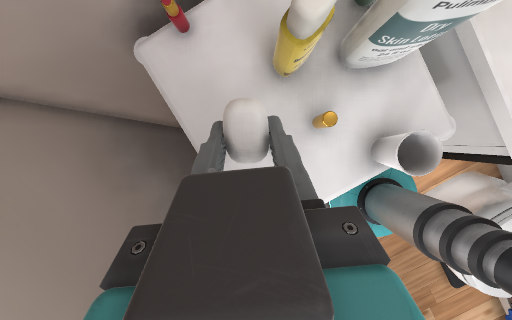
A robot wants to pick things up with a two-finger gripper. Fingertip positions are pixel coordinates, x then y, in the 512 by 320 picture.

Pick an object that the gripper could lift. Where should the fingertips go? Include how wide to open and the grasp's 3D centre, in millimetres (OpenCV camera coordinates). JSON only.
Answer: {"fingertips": [[317, 107], [324, 136]], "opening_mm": 41, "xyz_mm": [91, -54, 256]}

